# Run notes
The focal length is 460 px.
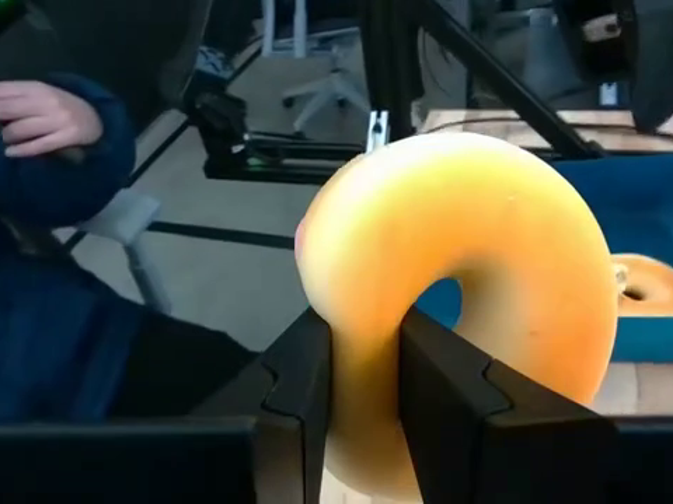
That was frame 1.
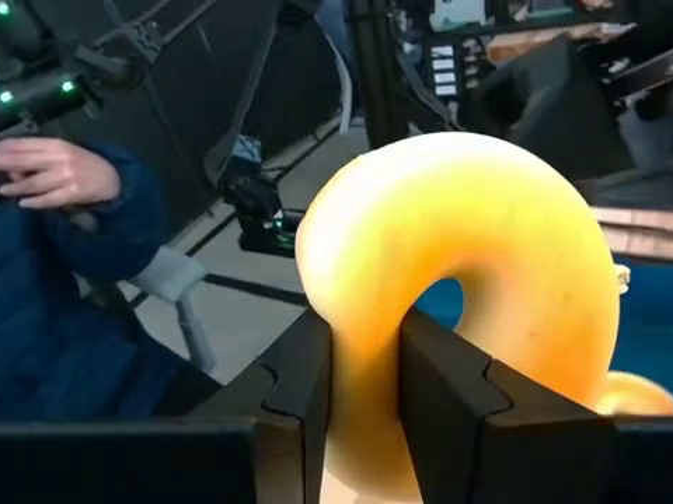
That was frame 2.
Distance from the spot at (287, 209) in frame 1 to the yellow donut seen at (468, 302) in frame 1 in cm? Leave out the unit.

189.0

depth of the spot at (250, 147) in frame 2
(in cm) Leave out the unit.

60.1

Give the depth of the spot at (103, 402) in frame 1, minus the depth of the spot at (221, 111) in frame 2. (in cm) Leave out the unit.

-203.0

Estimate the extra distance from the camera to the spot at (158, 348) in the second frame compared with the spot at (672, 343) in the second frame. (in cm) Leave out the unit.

42.1

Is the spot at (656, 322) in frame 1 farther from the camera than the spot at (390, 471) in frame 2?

Yes.

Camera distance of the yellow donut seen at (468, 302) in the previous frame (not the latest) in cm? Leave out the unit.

10.5

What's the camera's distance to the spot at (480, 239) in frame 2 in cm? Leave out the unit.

9.2

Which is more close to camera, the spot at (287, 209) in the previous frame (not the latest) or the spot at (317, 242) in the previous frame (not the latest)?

spot at (317, 242) in the previous frame (not the latest)

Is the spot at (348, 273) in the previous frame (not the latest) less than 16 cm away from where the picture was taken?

Yes.

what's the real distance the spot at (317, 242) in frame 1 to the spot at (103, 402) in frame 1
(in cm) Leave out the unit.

66.7

